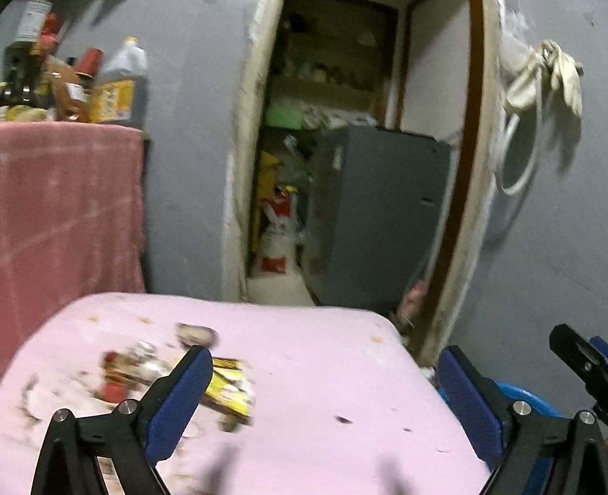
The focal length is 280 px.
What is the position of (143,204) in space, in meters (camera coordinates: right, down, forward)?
(-0.403, -0.115, 0.602)

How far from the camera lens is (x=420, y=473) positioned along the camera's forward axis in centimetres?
13.2

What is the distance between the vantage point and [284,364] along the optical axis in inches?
9.86

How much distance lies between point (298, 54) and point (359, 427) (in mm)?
2084

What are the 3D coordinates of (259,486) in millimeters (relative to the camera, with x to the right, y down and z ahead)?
(-31, 145, 120)

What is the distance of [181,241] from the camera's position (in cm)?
65.3

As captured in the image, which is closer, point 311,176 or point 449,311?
point 449,311

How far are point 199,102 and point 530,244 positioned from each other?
985 mm

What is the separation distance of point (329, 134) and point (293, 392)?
3.899 feet

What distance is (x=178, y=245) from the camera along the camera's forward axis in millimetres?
654

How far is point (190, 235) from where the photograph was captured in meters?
0.653

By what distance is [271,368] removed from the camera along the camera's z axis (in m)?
0.244

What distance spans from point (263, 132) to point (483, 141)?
1.274 metres

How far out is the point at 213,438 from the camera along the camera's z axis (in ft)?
0.502

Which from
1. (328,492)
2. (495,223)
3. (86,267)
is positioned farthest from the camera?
(495,223)

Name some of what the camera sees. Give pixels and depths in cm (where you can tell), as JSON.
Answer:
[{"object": "cord", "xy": [538, 133]}, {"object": "yellow wrapper", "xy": [231, 387], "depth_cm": 18.5}, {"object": "bin", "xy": [535, 400], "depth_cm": 27.1}, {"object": "open doorway", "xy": [357, 147], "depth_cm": 98.4}, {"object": "pink-covered table", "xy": [312, 398], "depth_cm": 21.0}, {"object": "grey cabinet", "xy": [379, 218], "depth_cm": 109.6}]

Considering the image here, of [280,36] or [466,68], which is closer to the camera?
[466,68]

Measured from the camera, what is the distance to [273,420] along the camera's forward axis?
183 millimetres
